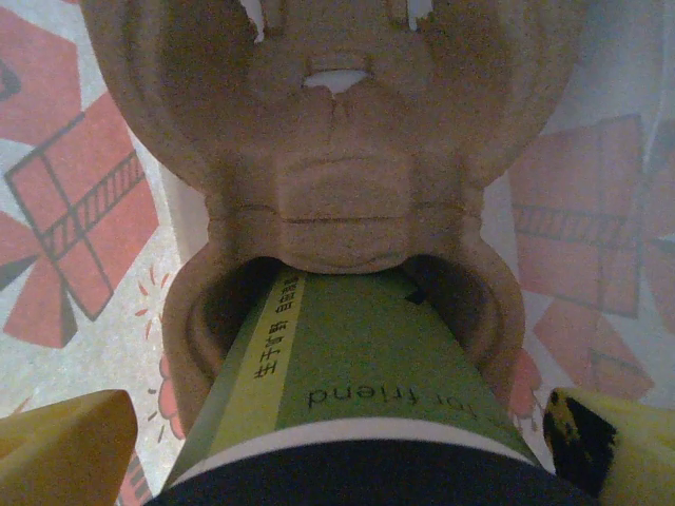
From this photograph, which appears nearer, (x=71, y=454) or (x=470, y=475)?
(x=470, y=475)

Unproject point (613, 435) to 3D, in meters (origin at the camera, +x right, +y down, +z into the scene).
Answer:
(0.049, 0.032, 0.072)

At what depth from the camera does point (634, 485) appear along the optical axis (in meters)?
0.067

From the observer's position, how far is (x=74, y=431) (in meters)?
0.074

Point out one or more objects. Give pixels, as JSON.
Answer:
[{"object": "brown pulp carrier", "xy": [338, 138]}, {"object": "takeout coffee", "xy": [359, 369]}]

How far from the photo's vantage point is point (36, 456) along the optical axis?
6.5 cm

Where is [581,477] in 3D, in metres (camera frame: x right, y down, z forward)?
(0.049, 0.044, 0.081)

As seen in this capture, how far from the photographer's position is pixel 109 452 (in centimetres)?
8.5

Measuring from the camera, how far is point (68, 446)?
0.072 m

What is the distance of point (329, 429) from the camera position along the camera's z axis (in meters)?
0.057

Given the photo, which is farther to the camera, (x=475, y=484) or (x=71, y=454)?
(x=71, y=454)

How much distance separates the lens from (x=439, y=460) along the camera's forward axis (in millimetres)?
52

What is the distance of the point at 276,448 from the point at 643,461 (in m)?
0.058

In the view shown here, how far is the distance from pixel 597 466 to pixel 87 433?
9.6cm

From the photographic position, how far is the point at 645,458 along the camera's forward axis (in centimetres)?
6.4
